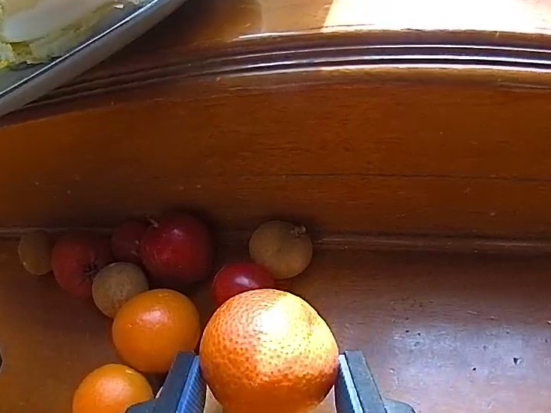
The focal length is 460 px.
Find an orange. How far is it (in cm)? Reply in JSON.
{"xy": [269, 352], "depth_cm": 10.4}
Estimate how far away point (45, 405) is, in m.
0.19
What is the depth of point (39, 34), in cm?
13.1
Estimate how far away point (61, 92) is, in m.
0.17
